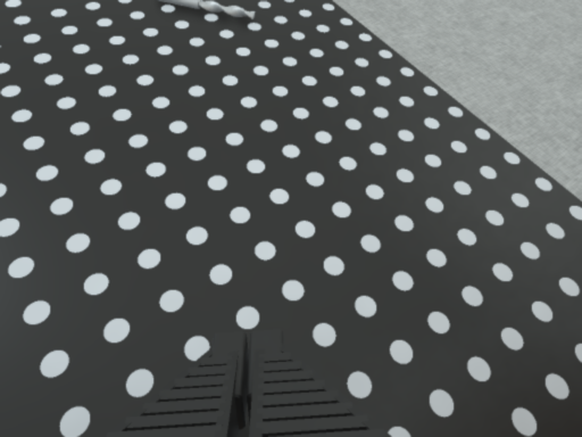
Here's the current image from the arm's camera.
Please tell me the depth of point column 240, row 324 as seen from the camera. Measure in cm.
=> 19 centimetres
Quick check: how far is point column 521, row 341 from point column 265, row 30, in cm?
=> 30 centimetres
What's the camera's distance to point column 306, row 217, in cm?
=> 23 centimetres
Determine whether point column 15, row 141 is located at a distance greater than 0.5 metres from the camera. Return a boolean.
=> False
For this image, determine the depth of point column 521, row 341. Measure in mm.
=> 196 millimetres
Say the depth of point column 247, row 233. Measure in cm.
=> 21 centimetres
